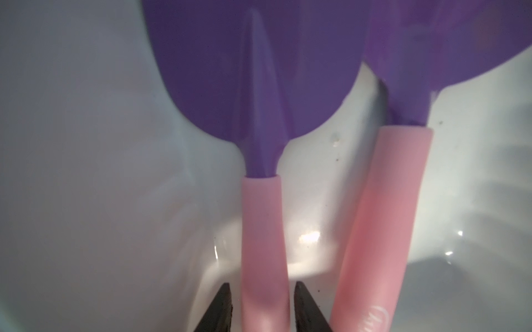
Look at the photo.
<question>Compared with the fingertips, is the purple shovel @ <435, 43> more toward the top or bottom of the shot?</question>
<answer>top</answer>
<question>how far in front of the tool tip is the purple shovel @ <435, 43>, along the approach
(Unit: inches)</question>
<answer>0.7</answer>
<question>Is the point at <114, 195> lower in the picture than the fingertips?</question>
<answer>no</answer>
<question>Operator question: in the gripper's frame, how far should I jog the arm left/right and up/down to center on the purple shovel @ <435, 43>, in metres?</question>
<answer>right by 0.062 / up by 0.098</answer>
